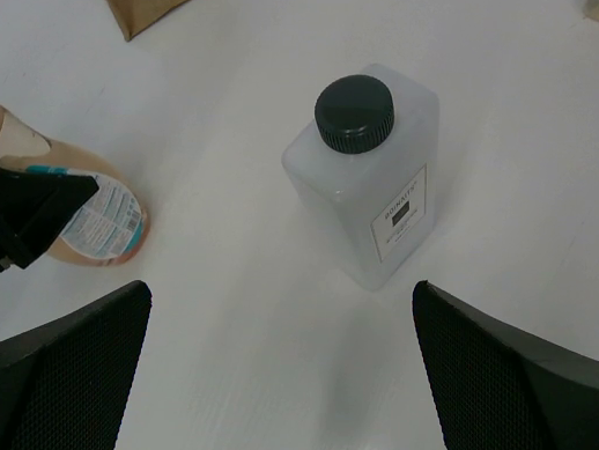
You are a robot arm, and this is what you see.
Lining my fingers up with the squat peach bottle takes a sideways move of 5.9 in left.
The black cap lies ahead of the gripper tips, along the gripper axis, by 3.5 in.
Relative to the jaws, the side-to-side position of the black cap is 1.3 in right.
